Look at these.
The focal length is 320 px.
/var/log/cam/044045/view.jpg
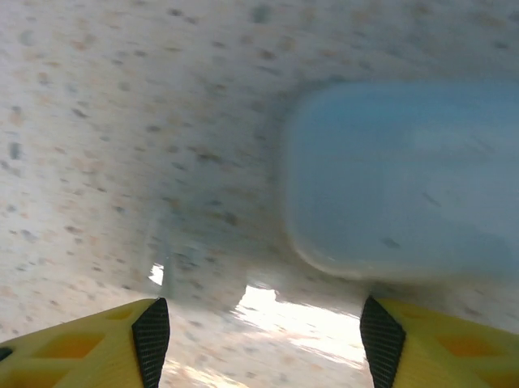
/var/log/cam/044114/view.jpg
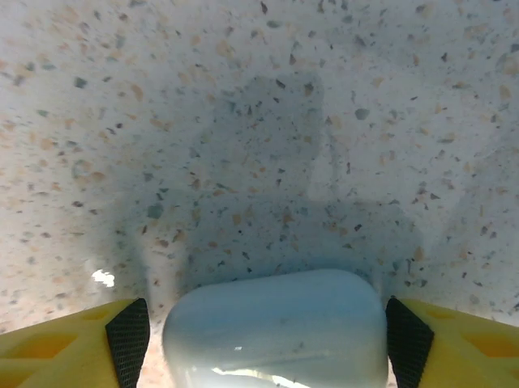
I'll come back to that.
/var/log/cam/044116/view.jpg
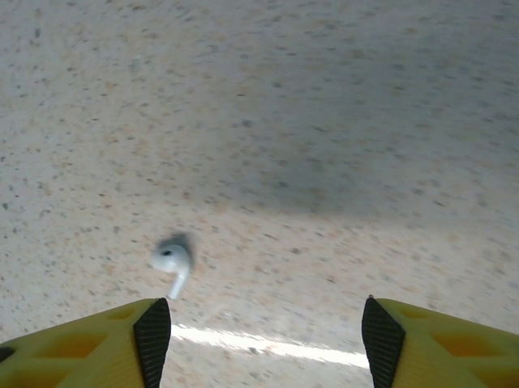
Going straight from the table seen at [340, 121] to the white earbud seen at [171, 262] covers twelve centimetres.
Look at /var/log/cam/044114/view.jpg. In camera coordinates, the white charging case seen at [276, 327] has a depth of eight centimetres.
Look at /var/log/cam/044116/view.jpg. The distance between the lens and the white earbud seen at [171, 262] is seventeen centimetres.
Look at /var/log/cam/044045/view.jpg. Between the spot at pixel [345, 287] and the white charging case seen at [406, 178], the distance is four centimetres.
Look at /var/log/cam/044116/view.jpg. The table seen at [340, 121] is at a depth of seventeen centimetres.
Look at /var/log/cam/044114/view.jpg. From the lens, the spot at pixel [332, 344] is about eight centimetres away.
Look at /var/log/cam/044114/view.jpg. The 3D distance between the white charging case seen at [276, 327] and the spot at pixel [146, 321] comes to four centimetres.
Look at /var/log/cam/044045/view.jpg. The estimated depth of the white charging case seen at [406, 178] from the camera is eight centimetres.
